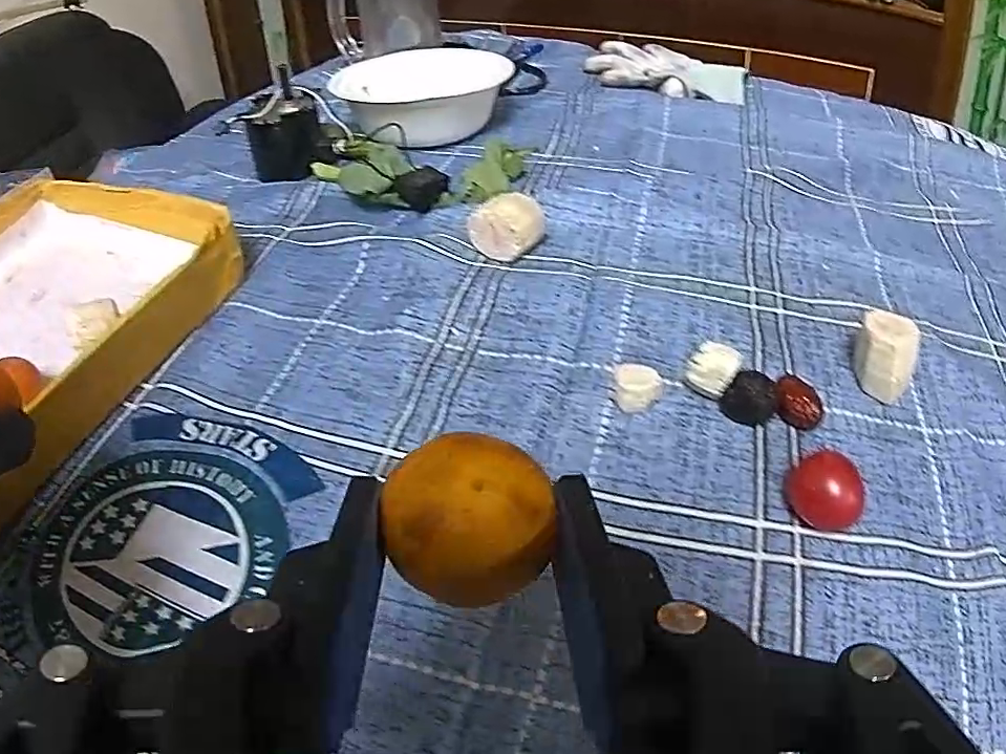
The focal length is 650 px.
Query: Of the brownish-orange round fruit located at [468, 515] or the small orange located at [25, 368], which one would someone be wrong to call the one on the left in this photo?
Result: The brownish-orange round fruit.
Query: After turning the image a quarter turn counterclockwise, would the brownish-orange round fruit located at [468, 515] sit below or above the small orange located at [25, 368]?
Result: Above.
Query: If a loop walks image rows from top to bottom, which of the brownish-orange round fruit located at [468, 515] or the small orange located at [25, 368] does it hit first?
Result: The small orange.
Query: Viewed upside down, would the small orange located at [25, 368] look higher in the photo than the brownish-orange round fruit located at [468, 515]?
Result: No.
